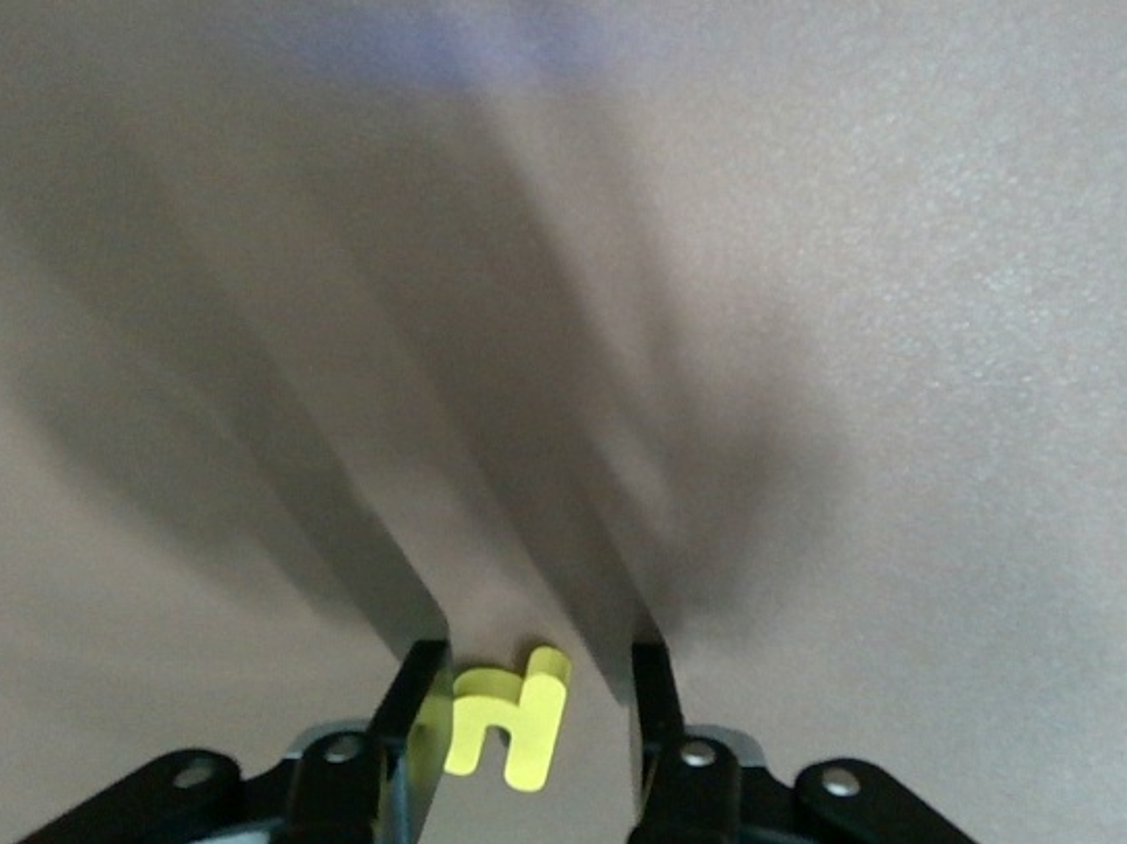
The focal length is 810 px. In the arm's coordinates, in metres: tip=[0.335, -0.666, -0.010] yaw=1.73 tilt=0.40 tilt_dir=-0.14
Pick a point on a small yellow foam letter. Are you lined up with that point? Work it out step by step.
Small yellow foam letter: at (525, 705)
Going straight down, the gripper lands at: (542, 712)
Offset right in the picture ≈ -0.002 m
Offset up in the picture ≈ 0.008 m
Picture right, in the arm's axes = (cos(yaw), sin(yaw)) = (cos(1.73), sin(1.73)) = (-0.159, 0.987)
Picture up, in the arm's axes = (-sin(yaw), cos(yaw)) = (-0.987, -0.159)
Move = offset right × picture right + offset up × picture up = -0.002 × (-0.159, 0.987) + 0.008 × (-0.987, -0.159) = (-0.008, -0.003) m
New position = tip + move = (0.335, -0.666) + (-0.008, -0.003) = (0.327, -0.669) m
Length of the move = √((-0.008)² + (-0.003)²) = 0.009 m
Lined up (within 0.02 m)? 0.009 < 0.02, so yes
